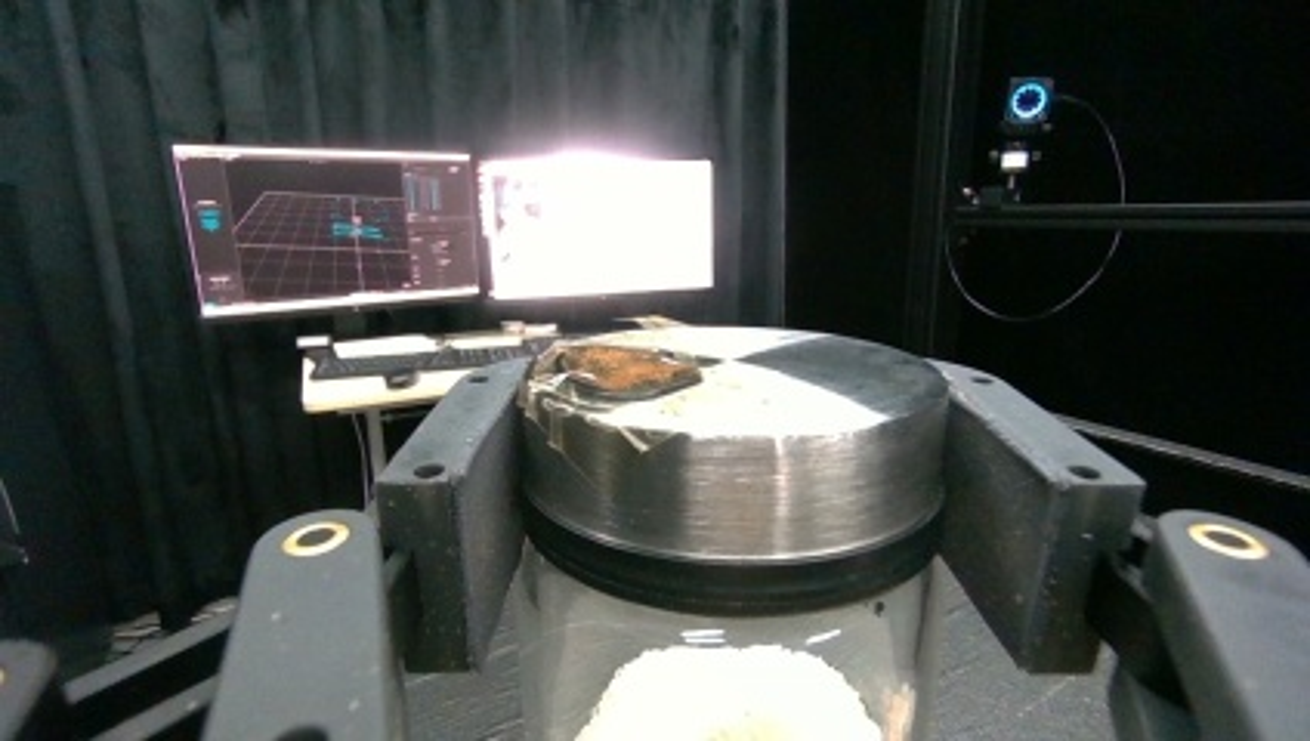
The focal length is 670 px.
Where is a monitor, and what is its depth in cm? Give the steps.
Position in the image: (329, 230)
Endpoints: (327, 149), (327, 310)
Apparent span = 310 - 149 = 161 px
Real span: about 38.9 cm
Depth = focal length * real span / apparent span = 670 * 38.9 / 161 = 161.9 cm
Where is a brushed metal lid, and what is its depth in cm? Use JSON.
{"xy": [761, 464], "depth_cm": 7.2}
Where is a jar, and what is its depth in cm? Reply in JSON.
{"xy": [730, 612], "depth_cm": 7.3}
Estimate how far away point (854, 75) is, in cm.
120.1
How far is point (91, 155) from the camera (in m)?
1.531
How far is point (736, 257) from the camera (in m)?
2.354
